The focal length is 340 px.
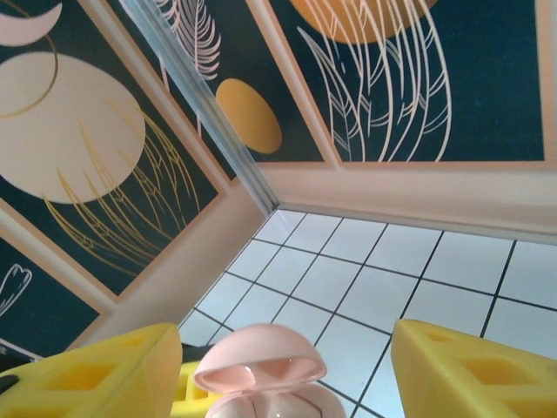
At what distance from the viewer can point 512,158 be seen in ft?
1.443

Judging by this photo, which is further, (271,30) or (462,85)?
(271,30)

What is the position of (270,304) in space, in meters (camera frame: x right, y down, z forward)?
(-0.014, 0.165, 0.620)

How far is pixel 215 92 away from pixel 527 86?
0.553 m

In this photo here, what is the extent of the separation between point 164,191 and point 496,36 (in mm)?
613

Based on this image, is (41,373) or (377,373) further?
(377,373)

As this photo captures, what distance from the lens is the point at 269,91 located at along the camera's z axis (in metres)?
0.626

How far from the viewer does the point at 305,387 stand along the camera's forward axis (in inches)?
4.47

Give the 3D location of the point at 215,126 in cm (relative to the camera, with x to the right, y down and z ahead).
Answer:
(-14.1, -19.3, 77.4)

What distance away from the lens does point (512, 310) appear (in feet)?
1.368

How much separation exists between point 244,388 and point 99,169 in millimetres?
626

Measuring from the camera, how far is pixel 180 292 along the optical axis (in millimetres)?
762

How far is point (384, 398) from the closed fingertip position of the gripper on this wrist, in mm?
394

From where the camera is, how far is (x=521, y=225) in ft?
1.619

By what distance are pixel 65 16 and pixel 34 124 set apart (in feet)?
0.636

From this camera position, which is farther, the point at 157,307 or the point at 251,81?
the point at 157,307

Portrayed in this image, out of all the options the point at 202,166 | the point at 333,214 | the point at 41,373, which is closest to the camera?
the point at 41,373

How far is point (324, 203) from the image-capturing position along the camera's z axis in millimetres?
762

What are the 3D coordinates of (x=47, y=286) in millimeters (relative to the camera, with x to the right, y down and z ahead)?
(-404, 129, 596)

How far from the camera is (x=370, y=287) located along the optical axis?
544mm

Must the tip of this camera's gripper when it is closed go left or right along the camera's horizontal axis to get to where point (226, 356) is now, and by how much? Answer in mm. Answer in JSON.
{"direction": "left", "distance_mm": 19}

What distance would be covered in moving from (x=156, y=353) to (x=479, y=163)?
0.511m

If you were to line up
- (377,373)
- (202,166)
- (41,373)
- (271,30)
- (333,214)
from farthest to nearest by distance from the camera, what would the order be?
1. (202,166)
2. (333,214)
3. (271,30)
4. (377,373)
5. (41,373)

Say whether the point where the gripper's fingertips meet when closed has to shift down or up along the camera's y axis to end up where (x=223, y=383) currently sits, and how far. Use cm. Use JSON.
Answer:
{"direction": "down", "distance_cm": 2.6}

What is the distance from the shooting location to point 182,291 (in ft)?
2.512

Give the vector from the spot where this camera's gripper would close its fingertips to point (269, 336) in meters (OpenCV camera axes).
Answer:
(-0.005, 0.007, 0.022)

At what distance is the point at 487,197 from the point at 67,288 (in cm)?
71.9
